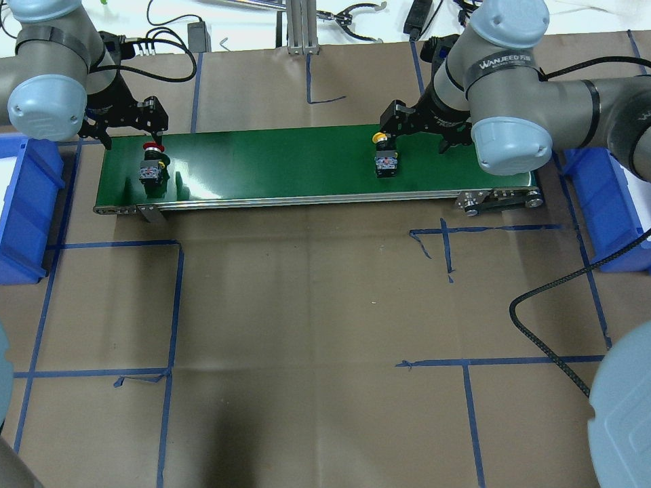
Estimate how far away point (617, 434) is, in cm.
24.0
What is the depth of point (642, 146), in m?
0.443
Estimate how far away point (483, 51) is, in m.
0.521
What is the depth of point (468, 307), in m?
0.814
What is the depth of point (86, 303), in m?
0.857
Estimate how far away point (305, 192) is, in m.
0.844
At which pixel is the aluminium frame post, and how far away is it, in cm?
(302, 14), 97.2 cm
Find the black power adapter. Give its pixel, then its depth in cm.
(418, 12), 120.6 cm
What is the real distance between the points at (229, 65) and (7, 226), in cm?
57.8
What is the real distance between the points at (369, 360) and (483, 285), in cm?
24.3
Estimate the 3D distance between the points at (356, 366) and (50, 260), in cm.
59.8
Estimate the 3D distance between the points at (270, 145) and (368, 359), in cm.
42.8
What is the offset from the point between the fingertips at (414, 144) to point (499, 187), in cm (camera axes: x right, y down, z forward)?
15.3, 7.1, 1.9
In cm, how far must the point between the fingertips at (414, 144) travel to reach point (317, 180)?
18.1
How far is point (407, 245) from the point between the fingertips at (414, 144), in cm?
18.1
